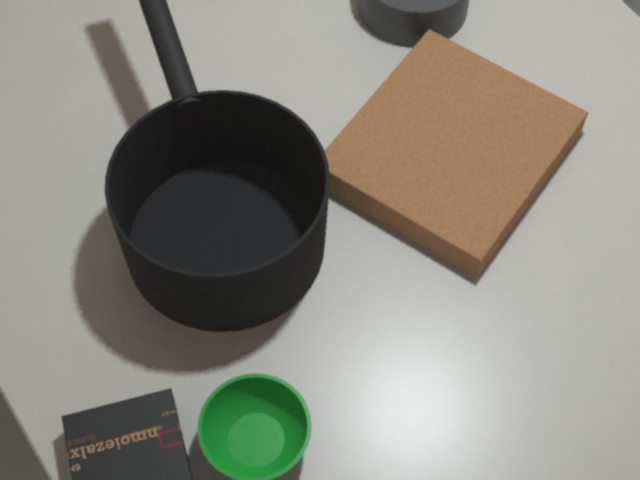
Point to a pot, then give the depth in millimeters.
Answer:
(217, 199), 907 millimeters

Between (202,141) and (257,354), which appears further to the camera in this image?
(202,141)

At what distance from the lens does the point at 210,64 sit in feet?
3.241

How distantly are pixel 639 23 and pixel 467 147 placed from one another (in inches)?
9.69

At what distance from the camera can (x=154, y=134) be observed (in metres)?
0.860

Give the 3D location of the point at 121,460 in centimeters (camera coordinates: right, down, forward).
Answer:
(-14.2, 15.8, 76.7)

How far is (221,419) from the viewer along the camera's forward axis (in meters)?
0.799

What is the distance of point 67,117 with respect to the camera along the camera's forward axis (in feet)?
3.134

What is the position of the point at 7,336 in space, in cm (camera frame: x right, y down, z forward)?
(-24.6, 7.6, 84.4)

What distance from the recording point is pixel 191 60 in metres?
0.990

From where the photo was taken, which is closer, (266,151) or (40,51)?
(266,151)

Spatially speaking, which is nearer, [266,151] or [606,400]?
[606,400]

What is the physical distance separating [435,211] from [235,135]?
178 mm

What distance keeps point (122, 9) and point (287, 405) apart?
44.0cm

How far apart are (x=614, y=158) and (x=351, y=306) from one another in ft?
0.902

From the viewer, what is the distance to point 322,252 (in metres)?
0.862

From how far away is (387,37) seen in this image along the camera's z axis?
3.273 ft

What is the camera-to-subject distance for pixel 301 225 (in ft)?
2.936

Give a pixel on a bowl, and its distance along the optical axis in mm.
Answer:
(254, 427), 803 mm
